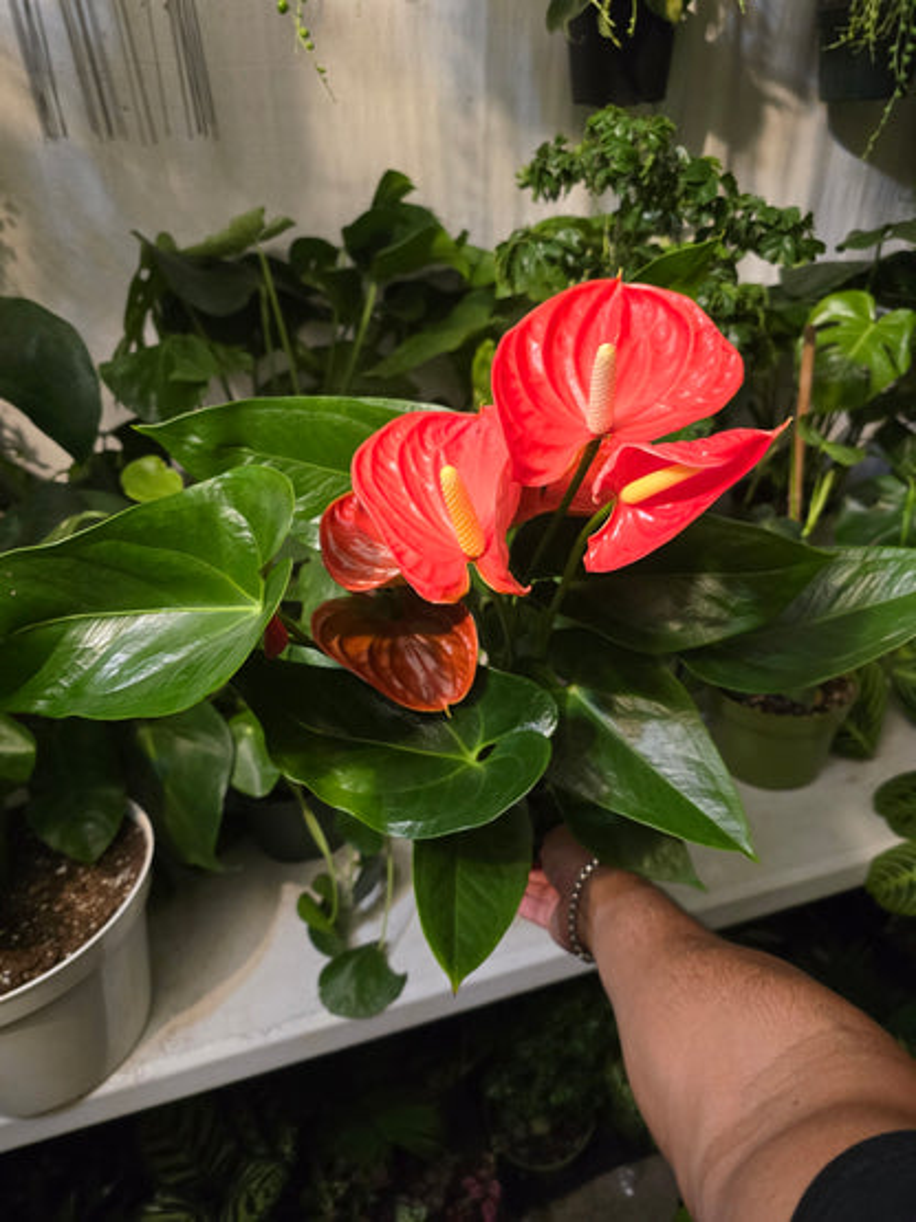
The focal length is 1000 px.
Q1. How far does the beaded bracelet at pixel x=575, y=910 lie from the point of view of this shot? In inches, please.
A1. It's roughly 26.5 in from the lens.

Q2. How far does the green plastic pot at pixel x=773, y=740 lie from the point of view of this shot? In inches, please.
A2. It's roughly 34.8 in from the lens.

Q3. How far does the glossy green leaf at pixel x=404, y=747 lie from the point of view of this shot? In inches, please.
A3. It's roughly 21.8 in from the lens.

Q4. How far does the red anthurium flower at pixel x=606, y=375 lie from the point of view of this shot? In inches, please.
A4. It's roughly 17.8 in from the lens.

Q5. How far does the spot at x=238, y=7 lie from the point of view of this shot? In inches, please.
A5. It's roughly 30.3 in from the lens.

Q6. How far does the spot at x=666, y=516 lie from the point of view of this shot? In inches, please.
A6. It's roughly 18.0 in from the lens.

